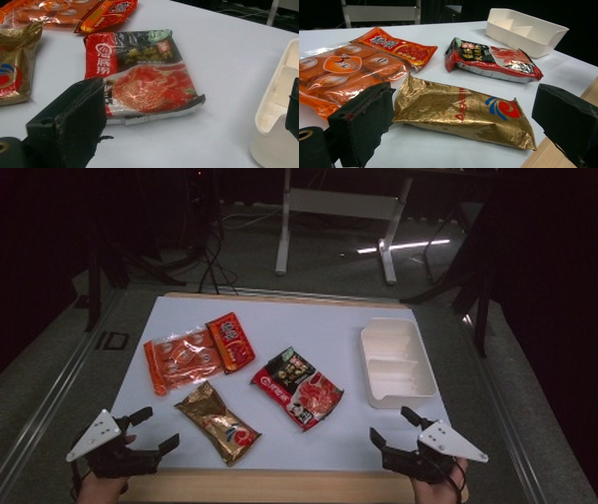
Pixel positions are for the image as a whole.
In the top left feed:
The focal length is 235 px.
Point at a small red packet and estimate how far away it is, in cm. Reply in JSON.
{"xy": [109, 11], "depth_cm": 52.2}
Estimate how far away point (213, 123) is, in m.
0.286
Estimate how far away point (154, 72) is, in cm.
30.6
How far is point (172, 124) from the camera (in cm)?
28.3
